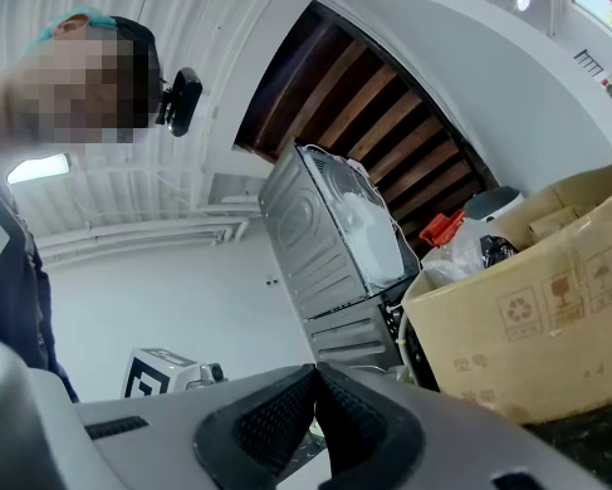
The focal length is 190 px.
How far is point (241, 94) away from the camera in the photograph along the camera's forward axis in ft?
3.768

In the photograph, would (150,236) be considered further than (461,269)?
Yes

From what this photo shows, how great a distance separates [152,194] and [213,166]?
84.9cm

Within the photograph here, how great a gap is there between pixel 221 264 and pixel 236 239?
0.419 metres

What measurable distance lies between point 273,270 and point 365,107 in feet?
7.305

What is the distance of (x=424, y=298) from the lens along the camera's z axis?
25.3 centimetres

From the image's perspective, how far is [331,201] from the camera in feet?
2.622

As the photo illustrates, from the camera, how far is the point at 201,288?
2.081 m

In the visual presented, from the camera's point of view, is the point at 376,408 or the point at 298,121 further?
the point at 298,121

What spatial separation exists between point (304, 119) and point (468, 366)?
68.17 inches

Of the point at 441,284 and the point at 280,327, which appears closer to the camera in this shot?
the point at 441,284

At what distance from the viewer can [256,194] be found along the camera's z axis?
89.04 inches

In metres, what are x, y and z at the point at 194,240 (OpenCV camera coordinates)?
(-1.386, -0.075, 2.207)

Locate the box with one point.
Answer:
(569,294)

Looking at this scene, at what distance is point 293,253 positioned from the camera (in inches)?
38.31

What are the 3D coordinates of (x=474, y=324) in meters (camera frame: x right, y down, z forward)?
(0.233, 0.106, 0.193)

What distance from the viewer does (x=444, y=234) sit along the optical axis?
0.397 metres

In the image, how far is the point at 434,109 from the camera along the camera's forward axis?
117.4cm
